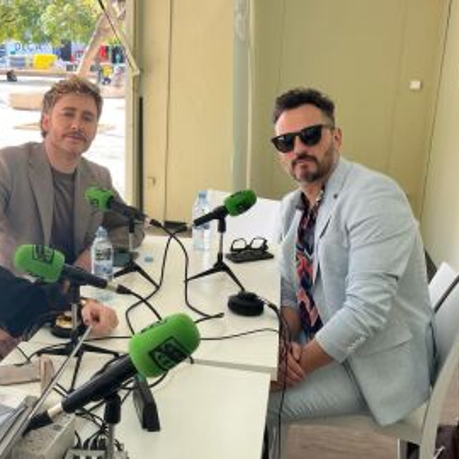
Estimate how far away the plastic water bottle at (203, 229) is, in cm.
253.5
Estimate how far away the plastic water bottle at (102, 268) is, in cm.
207.6
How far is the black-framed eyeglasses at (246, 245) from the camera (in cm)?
252.5
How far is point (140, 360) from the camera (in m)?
0.812
